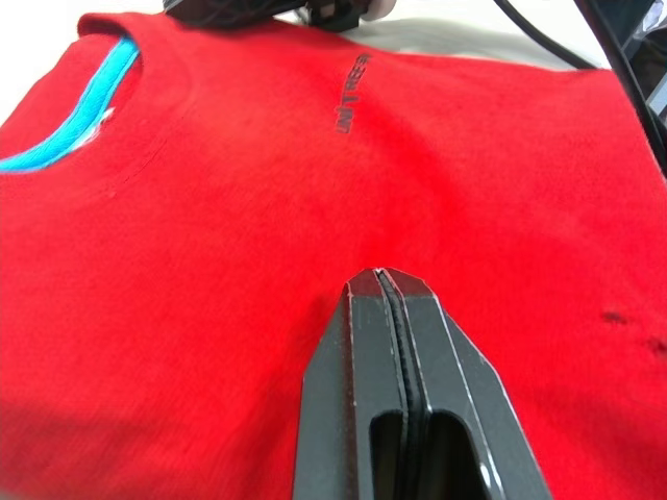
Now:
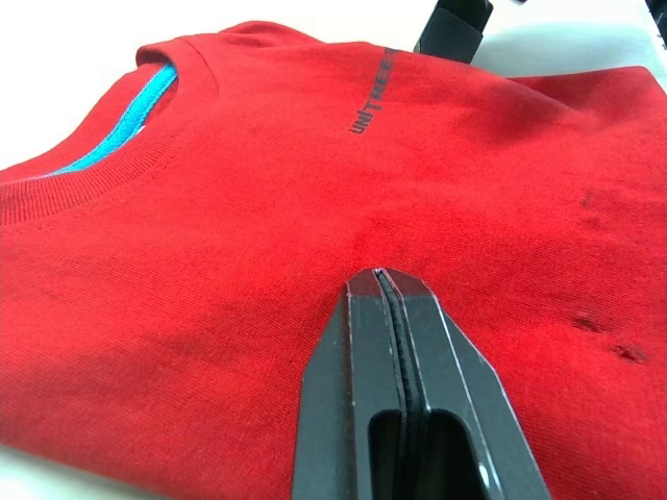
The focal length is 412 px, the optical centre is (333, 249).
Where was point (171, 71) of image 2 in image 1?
[130, 47]
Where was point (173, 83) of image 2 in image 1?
[136, 61]
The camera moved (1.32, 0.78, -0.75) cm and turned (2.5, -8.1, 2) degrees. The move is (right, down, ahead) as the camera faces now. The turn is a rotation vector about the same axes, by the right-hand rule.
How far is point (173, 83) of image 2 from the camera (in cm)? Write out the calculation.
In image 1: (136, 61)
Lens distortion: small
Corrected for the turn = (136, 61) rotated by (-2.5, 8.1, -2) degrees = (201, 97)
Parallax in x = 201 − 173 = 28 px
Pixels from centre = 201 − 333 = -132 px
Depth = (focal length × move right − pixels from centre × move ahead) ÷ parallax = (412 × 1.32 − (-132) × (-0.75)) ÷ 28 = (543.84 − 99) ÷ 28 = 444.84 ÷ 28 = 15.9 cm
